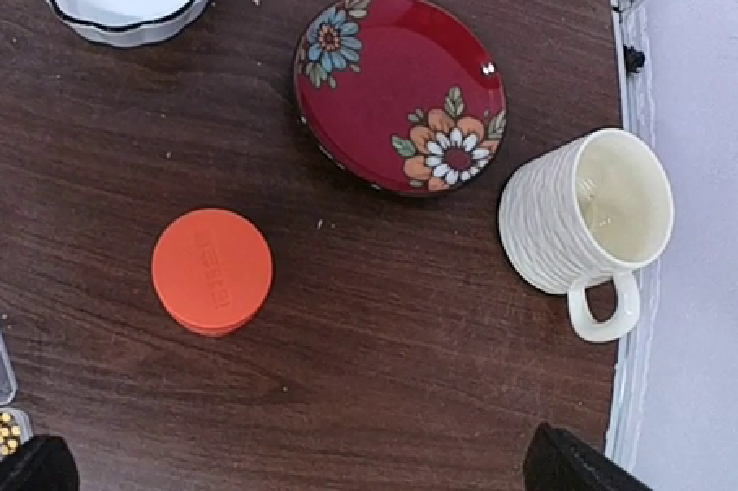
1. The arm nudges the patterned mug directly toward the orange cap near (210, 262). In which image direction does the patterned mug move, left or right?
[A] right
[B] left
[B]
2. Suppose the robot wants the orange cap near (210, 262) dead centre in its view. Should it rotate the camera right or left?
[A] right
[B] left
[B]
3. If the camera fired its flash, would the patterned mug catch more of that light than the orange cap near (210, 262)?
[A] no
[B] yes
[A]
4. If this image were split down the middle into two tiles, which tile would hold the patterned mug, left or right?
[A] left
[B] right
[B]
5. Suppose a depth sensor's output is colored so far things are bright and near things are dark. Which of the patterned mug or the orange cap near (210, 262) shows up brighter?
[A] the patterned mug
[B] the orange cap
[A]
